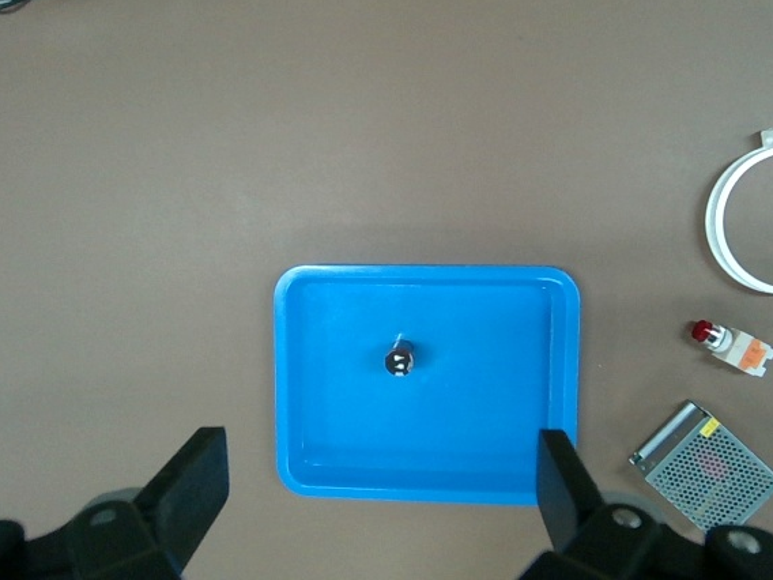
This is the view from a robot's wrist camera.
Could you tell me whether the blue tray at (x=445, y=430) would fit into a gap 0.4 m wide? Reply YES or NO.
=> YES
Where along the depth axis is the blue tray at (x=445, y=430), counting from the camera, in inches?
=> 24.1 in, roughly.
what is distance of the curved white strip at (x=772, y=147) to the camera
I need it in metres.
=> Somewhere near 0.557 m.
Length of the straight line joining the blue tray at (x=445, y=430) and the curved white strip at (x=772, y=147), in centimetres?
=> roughly 47.3 cm
